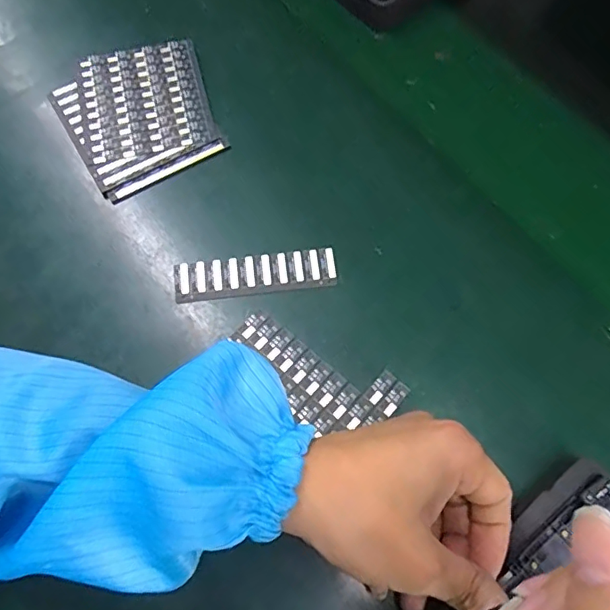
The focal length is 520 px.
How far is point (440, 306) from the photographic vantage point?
31.8 centimetres

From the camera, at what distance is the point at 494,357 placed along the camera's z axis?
307 mm

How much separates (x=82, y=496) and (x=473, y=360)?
0.716 feet

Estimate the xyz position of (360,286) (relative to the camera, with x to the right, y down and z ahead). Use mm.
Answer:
(35, -12, 323)

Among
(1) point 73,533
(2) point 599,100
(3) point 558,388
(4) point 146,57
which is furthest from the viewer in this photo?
(2) point 599,100

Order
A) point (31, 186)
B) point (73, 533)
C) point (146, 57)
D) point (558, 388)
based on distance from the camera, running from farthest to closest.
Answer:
point (146, 57) → point (31, 186) → point (558, 388) → point (73, 533)

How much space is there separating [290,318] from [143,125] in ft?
0.59

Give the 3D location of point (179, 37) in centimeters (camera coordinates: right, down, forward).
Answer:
(-9.9, -21.2, 40.9)

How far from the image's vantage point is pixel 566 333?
0.31 metres

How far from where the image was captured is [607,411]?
28.9cm

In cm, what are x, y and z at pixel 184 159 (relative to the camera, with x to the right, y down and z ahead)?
(-8.4, -10.2, 36.0)

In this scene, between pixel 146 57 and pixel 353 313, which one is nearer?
pixel 353 313

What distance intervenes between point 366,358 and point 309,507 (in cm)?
11.6

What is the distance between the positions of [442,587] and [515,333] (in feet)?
0.52

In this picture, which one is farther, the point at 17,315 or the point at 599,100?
the point at 599,100

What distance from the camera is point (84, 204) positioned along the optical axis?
1.131ft

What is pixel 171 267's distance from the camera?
0.33 metres

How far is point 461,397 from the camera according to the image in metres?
0.30

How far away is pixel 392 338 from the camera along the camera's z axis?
30.9cm

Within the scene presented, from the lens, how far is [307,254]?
0.33 m

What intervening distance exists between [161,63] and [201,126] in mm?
70

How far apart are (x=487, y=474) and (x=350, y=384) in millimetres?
93

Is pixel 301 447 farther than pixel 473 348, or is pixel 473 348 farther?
pixel 473 348
